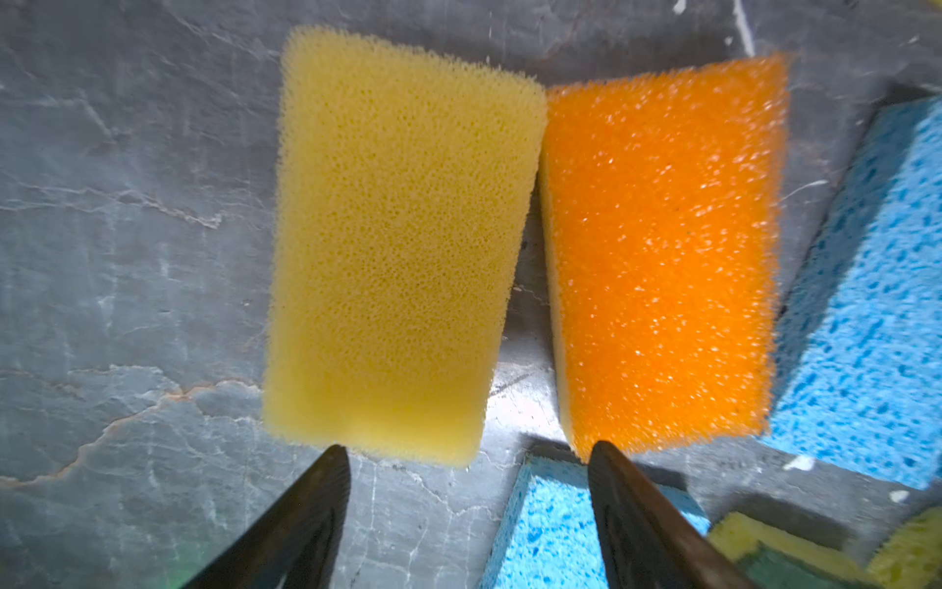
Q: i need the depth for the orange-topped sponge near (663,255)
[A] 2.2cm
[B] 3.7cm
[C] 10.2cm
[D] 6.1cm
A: C
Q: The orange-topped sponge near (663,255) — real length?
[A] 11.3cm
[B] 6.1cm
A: A
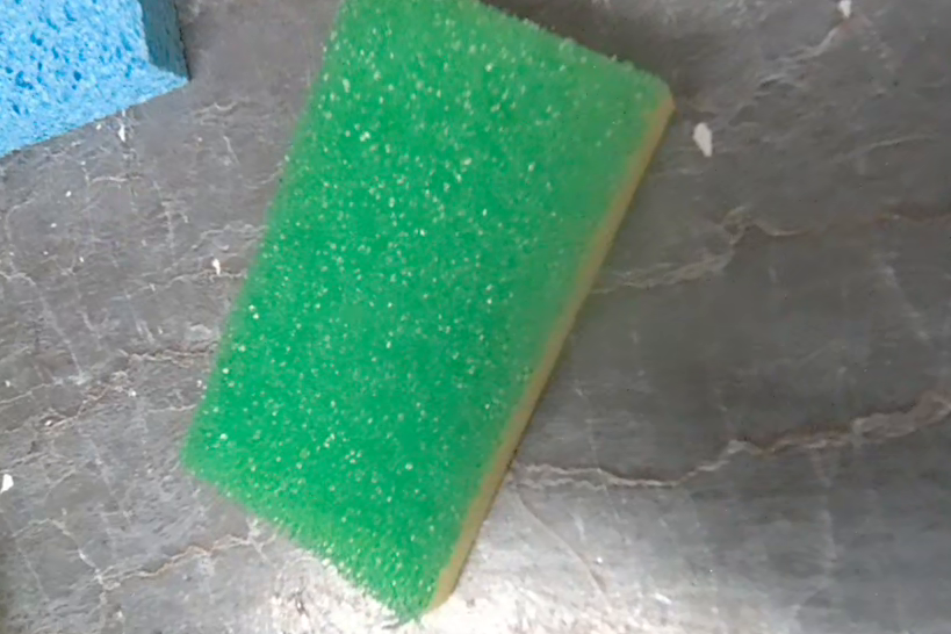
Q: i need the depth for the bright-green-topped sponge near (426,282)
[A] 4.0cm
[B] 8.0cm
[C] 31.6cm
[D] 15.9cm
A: D
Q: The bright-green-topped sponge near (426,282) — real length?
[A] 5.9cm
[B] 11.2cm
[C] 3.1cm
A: B
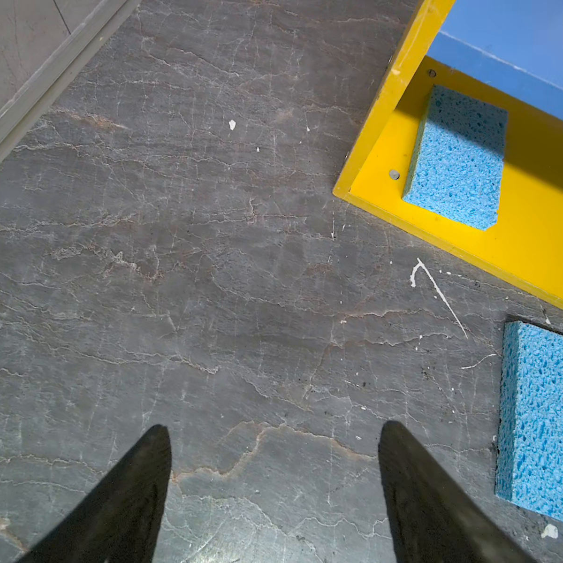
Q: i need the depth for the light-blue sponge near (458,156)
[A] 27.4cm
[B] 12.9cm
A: A
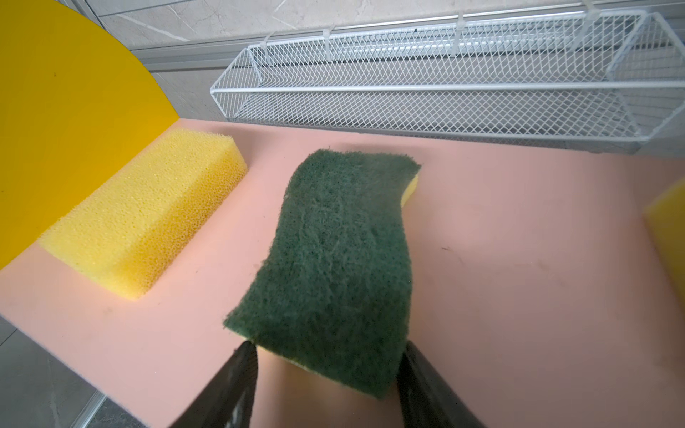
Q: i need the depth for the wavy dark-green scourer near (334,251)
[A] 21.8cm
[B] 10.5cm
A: B
